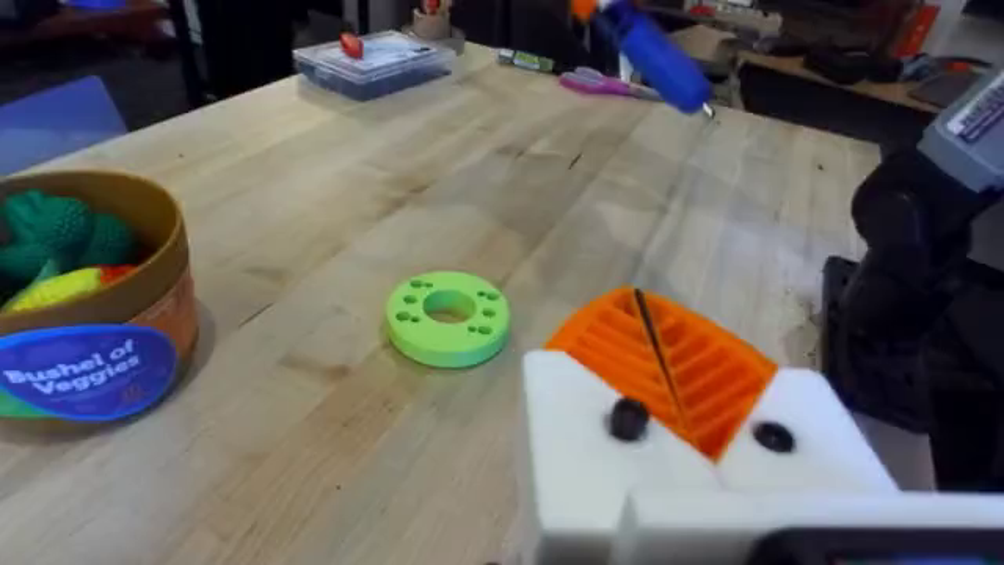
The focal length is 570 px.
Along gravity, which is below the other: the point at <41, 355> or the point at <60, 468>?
The point at <60, 468>.
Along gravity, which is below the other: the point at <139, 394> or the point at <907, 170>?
The point at <139, 394>.
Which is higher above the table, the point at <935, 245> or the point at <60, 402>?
The point at <935, 245>.
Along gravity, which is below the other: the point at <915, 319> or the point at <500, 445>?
The point at <500, 445>.
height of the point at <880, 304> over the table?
5.1 centimeters.
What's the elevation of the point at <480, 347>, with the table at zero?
1.8 centimeters.
